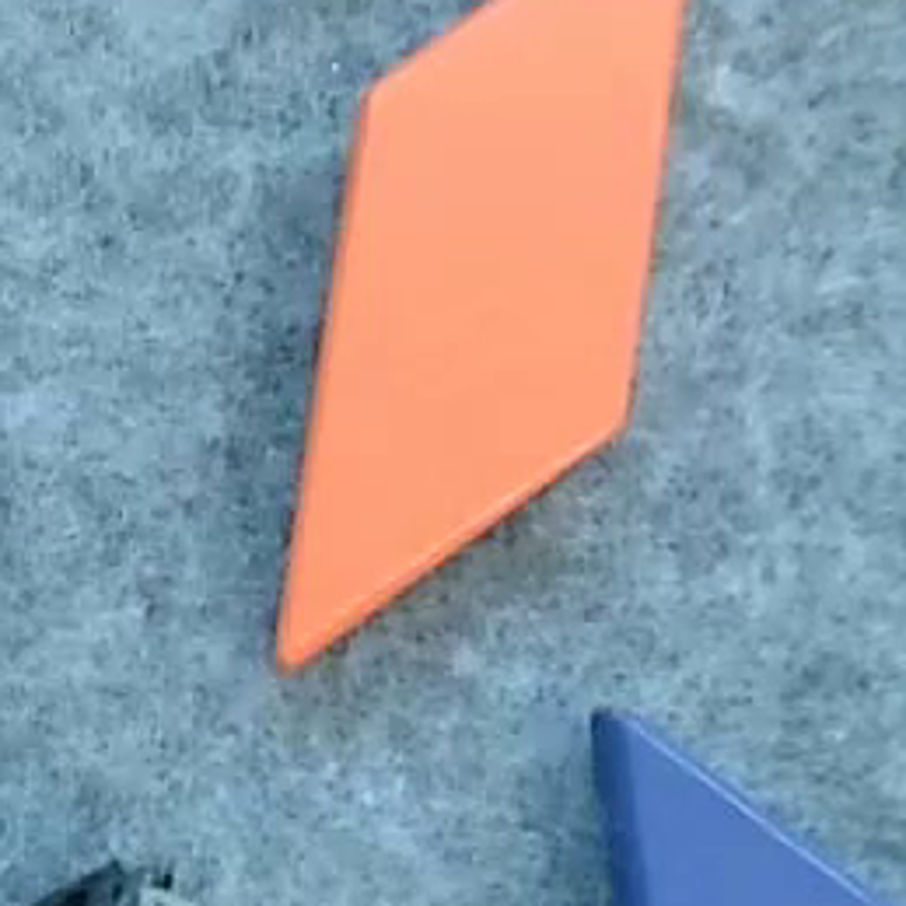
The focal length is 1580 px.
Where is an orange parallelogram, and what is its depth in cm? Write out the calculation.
Position in the image: (494, 232)
Edge pixels: (336, 246), (644, 292)
Size in the image = sqrt((644 - 336)^2 + (292 - 246)^2) = 311 px
Real size ≈ 2.5 cm
Distance from the camera = focal length * real size / size in the image = 1580 * 2.5 / 311 = 12.7 cm
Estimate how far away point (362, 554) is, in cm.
12.4
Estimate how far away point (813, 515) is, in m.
0.133
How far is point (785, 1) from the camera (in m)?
0.137
